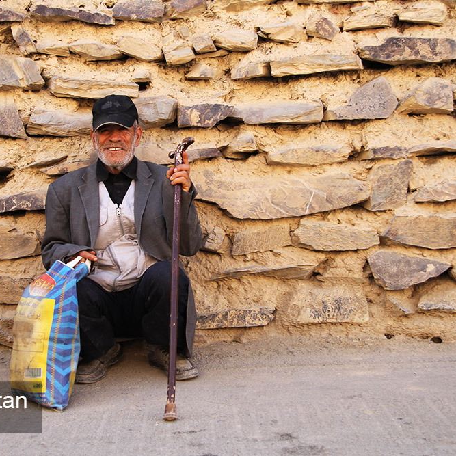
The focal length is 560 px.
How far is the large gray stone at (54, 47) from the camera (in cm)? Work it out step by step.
Opposite edges: (35, 45), (69, 50)
Real size: about 19.1 cm
Apparent size = sqrt((69 - 35)^2 + (50 - 45)^2) = 34 px
Distance from the camera = focal length * real size / apparent size = 560 * 19.1 / 34 = 314.6 cm
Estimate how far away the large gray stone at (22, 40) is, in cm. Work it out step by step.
Opposite edges: (15, 24), (30, 53)
Real size: about 18.3 cm
Apparent size = sqrt((30 - 15)^2 + (53 - 24)^2) = 33 px
Distance from the camera = focal length * real size / apparent size = 560 * 18.3 / 33 = 310.5 cm
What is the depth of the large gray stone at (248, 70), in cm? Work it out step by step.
Opposite edges: (231, 73), (270, 67)
Real size: about 22.1 cm
Apparent size = sqrt((270 - 231)^2 + (73 - 67)^2) = 39 px
Distance from the camera = focal length * real size / apparent size = 560 * 22.1 / 39 = 317.3 cm
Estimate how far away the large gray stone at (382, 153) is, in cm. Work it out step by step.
Opposite edges: (358, 154), (406, 153)
Real size: about 26.1 cm
Apparent size = sqrt((406 - 358)^2 + (154 - 153)^2) = 48 px
Distance from the camera = focal length * real size / apparent size = 560 * 26.1 / 48 = 304.5 cm
